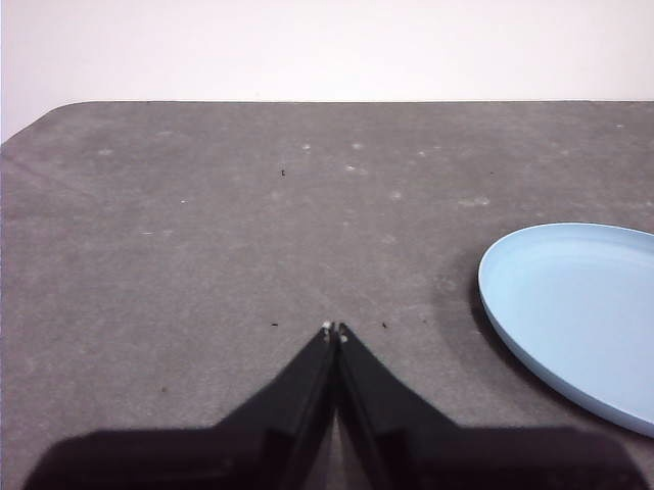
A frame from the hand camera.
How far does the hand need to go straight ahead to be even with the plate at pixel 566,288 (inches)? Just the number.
7.5
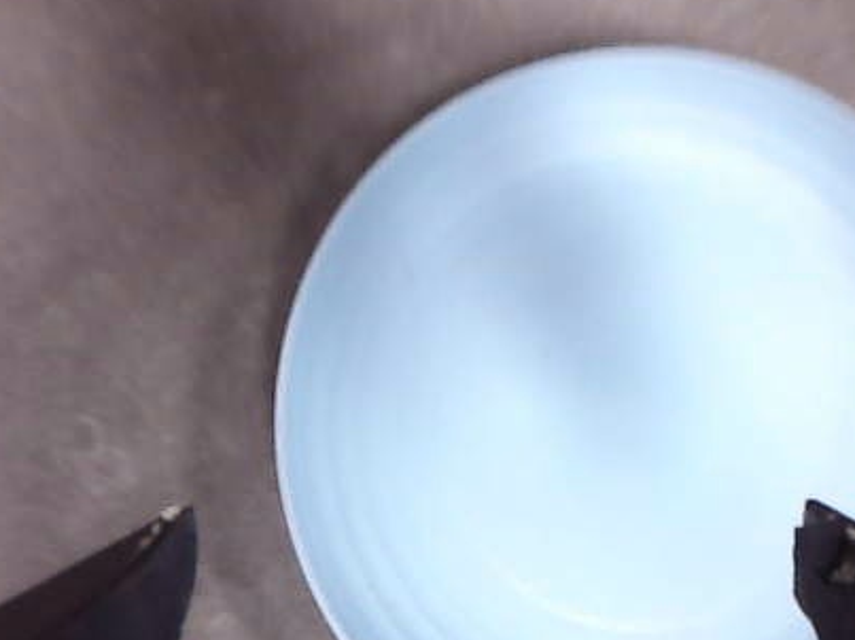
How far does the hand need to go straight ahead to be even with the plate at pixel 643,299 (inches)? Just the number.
6.2
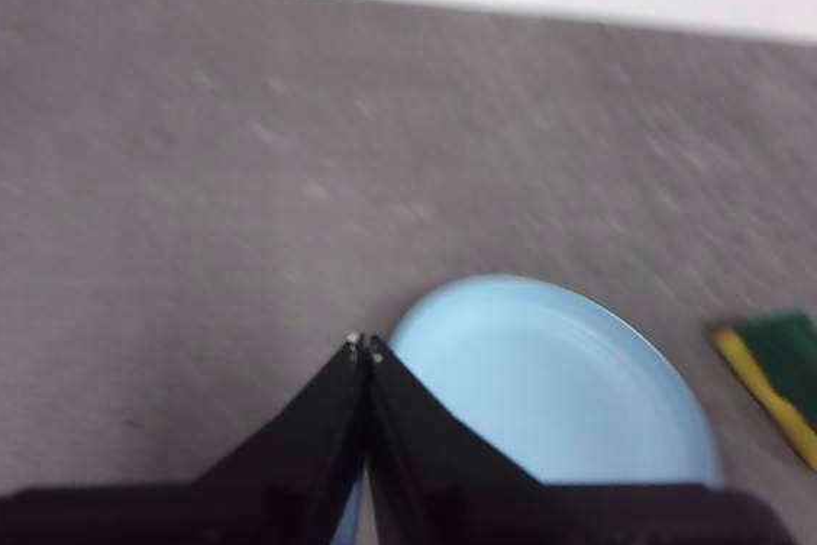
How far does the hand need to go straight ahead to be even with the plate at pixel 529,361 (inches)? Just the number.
10.3
